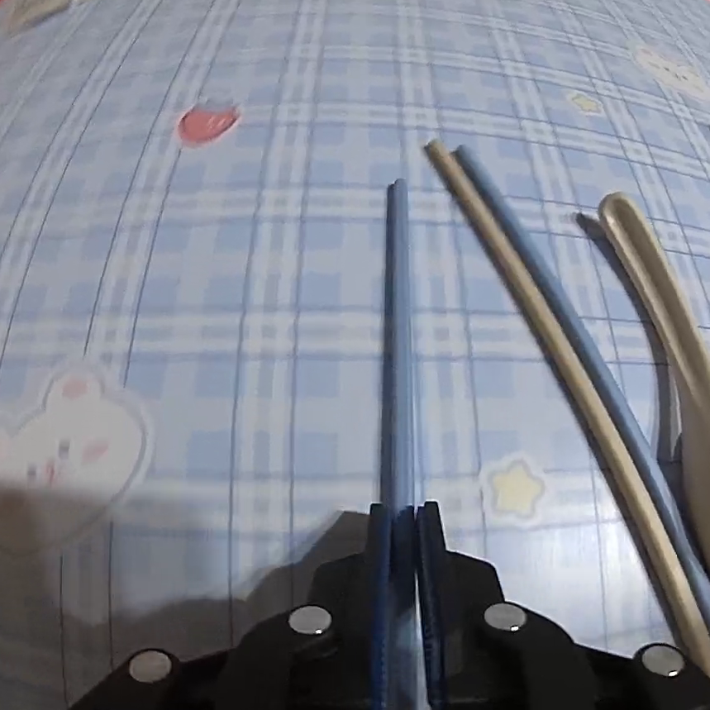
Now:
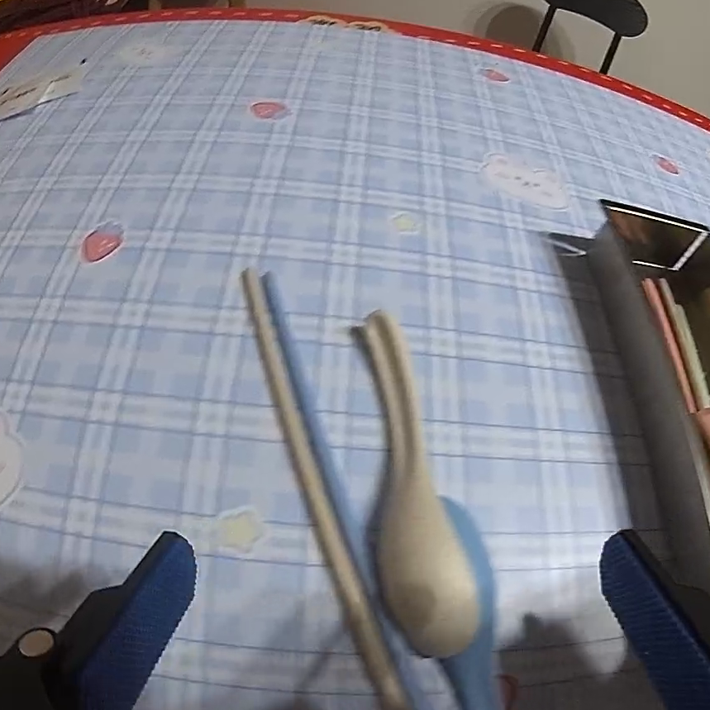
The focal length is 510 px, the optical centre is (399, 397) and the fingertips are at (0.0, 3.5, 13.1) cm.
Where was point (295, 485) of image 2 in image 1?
[572, 416]
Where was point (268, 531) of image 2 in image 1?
[551, 485]
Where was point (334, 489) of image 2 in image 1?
[622, 416]
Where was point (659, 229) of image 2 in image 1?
out of view
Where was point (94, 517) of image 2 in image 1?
[285, 504]
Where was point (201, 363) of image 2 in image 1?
[405, 260]
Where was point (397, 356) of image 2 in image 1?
[647, 247]
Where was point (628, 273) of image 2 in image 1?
out of view
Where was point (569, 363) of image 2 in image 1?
out of view
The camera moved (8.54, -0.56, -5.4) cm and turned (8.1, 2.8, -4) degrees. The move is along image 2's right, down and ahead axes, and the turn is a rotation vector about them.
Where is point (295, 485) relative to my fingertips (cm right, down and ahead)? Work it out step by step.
Match in image 1: (572, 416)
Lens distortion: small
Corrected for the turn = (572, 416) rotated by (-8.1, -2.8, 4) degrees = (543, 499)
Parallax in x = 543 − 295 = 248 px
Pixels from centre = 543 − 399 = 144 px
Depth = (focal length × move right − pixels from centre × move ahead) / parallax = (510 × 8.54 − 144 × (-5.4)) / 248 = (4355.4 − (-777.6)) / 248 = 5133 / 248 = 20.7 cm
Right of the camera ≈ -4.3 cm
Down from the camera ≈ 3.7 cm
From the fingertips = (right, down, depth) − fingertips = (-4.3, 3.7, 20.7) − (0.0, 3.5, 13.1) = (-4.3, 0.2, 7.6) cm
Would closing now pinch that exact spot? no
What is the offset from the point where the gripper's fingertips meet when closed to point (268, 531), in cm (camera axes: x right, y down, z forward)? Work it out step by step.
Match in image 1: (551, 485)
Lens distortion: small
Corrected for the turn = (551, 485) rotated by (-8.1, -2.8, 4) degrees = (520, 570)
Parallax in x = 520 − 268 = 252 px
Pixels from centre = 520 − 399 = 121 px
Depth = (focal length × move right − pixels from centre × move ahead) / parallax = (510 × 8.54 − 121 × (-5.4)) / 252 = (4355.4 − (-653.4)) / 252 = 5008.8 / 252 = 19.9 cm
Right of the camera ≈ -5.4 cm
Down from the camera ≈ 5.5 cm
From the fingertips = (right, down, depth) − fingertips = (-5.4, 5.5, 19.9) − (0.0, 3.5, 13.1) = (-5.4, 2.0, 6.8) cm
Would closing now pinch that exact spot? no
